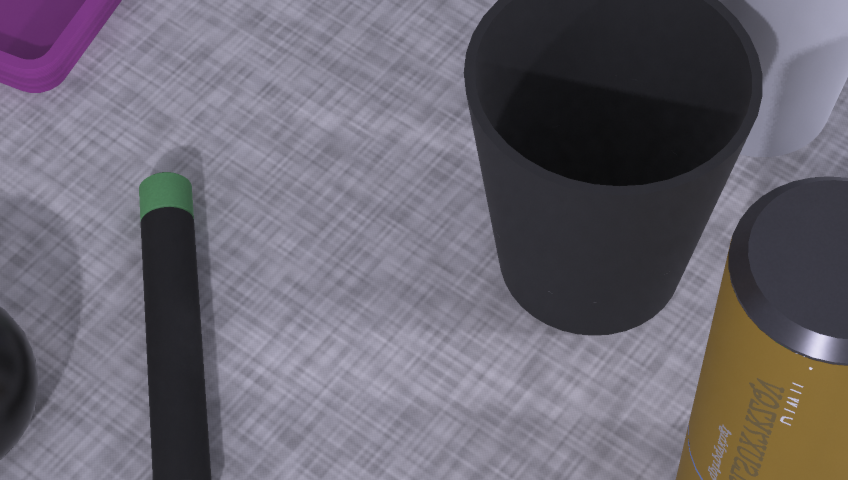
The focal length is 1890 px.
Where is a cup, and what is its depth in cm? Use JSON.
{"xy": [611, 129], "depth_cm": 59.8}
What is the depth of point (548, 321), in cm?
58.9
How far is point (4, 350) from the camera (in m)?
0.534
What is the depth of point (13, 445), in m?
0.546
